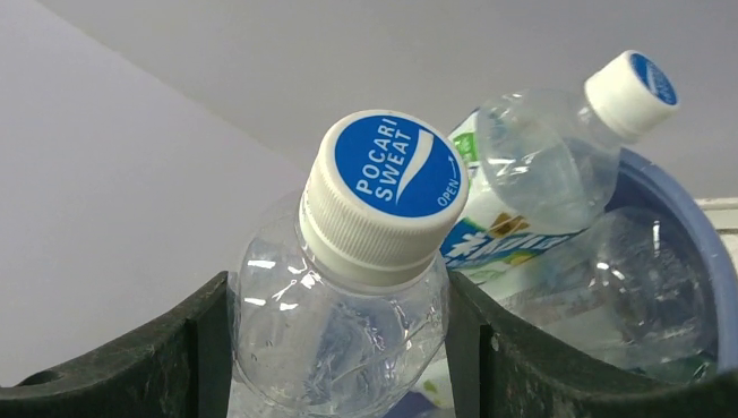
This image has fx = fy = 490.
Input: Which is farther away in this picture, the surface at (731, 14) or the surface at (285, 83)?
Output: The surface at (285, 83) is deeper.
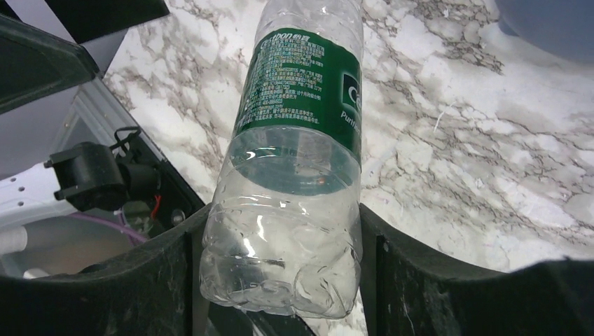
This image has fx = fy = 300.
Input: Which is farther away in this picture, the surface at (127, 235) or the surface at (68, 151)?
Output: The surface at (127, 235) is deeper.
